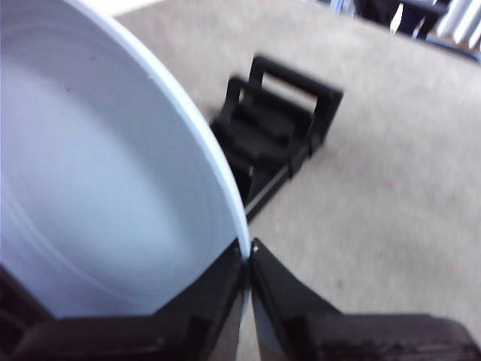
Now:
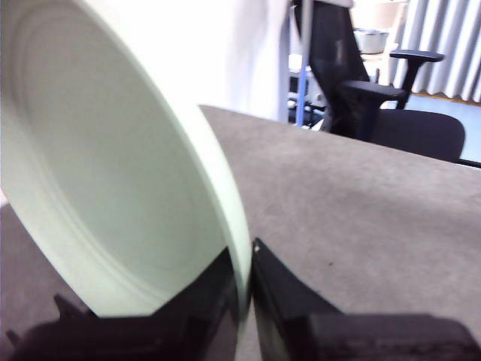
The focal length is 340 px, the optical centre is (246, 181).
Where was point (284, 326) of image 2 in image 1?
on the gripper
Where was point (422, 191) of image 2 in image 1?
out of view
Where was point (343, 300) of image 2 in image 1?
[429, 178]
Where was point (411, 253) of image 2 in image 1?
out of view
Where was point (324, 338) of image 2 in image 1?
on the gripper
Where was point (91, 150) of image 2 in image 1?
out of view
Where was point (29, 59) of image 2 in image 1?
out of view
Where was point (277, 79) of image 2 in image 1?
out of view
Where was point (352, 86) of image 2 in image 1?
out of view
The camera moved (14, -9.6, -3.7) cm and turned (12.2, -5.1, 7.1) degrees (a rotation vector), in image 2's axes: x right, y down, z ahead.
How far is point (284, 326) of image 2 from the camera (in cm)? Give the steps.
In image 1: it moves with the camera, so can't triangulate
Estimated depth ≈ 7.3 cm
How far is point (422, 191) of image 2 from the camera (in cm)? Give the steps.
In image 1: out of view, so can't triangulate
Estimated depth ≈ 61.3 cm
